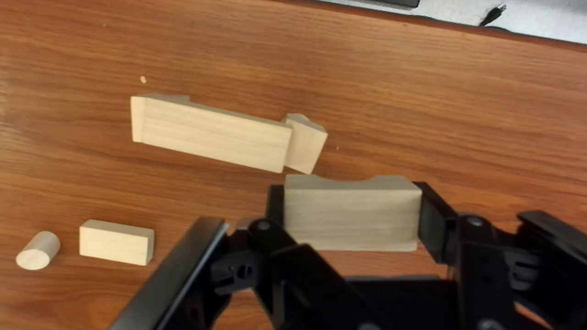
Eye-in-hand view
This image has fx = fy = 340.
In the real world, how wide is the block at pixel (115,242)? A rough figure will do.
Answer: 4 cm
